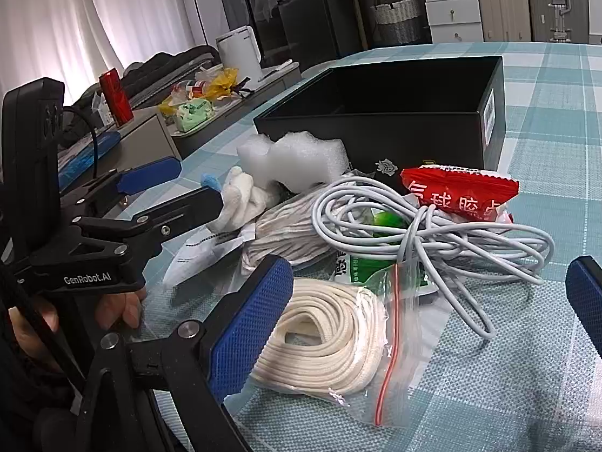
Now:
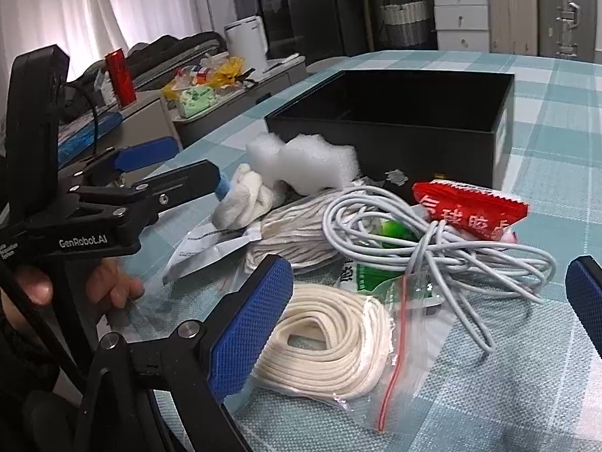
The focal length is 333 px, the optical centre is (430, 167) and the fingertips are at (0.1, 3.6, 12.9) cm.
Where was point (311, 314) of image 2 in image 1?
[305, 310]
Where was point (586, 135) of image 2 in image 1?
[581, 114]
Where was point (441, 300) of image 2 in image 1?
[436, 287]
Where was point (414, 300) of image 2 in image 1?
[408, 289]
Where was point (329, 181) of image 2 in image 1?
[320, 176]
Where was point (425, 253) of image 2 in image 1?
[414, 239]
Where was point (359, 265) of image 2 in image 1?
[352, 257]
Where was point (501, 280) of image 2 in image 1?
[498, 263]
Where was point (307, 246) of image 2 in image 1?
[300, 242]
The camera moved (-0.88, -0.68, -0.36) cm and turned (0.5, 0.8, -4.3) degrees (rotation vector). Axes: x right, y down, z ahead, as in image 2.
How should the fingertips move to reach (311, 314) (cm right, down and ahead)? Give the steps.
Same point in image 1: (305, 310)
Lens distortion: too large to triangulate
Depth by eye ≈ 13.4 cm
Right of the camera ≈ -5.4 cm
Down from the camera ≈ 6.7 cm
From the fingertips = (right, down, depth) − fingertips = (-5.4, 6.7, 13.4) − (0.1, 3.6, 12.9) = (-5.5, 3.1, 0.5) cm
Would closing now pinch that exact spot? no
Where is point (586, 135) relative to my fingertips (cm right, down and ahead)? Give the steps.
Same point in image 1: (581, 114)
Lens distortion: too large to triangulate
Depth by eye ≈ 31.7 cm
Right of the camera ≈ 16.2 cm
Down from the camera ≈ -3.3 cm
From the fingertips = (right, down, depth) − fingertips = (16.2, -3.3, 31.7) − (0.1, 3.6, 12.9) = (16.1, -6.9, 18.8) cm
Would closing now pinch that exact spot? no
